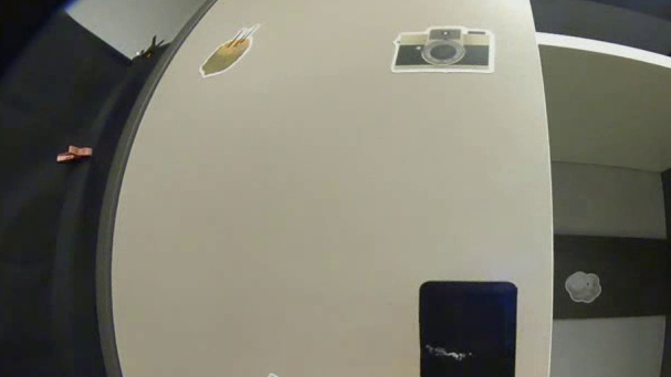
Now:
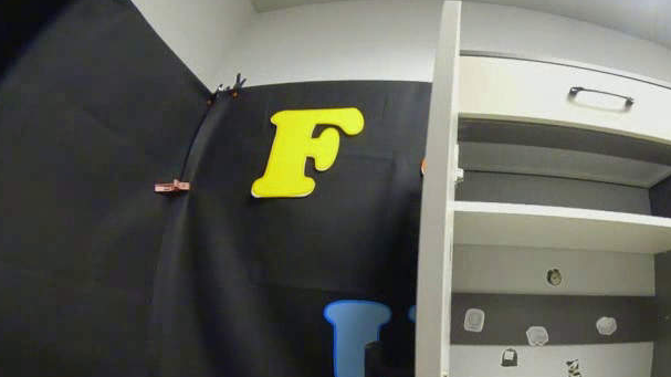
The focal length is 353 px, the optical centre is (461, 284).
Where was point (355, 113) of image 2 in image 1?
hidden
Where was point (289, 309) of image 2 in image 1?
hidden
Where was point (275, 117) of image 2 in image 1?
hidden
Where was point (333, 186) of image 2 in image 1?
hidden
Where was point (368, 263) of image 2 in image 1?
hidden
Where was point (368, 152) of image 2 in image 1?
hidden
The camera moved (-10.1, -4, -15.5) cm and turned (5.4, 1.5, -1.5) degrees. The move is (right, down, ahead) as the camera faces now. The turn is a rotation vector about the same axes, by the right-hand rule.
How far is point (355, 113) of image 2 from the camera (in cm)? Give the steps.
Same point in image 1: hidden, so can't triangulate
Estimated depth: about 74.8 cm
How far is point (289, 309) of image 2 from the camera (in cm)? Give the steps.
Same point in image 1: hidden, so can't triangulate
Estimated depth: about 67.8 cm
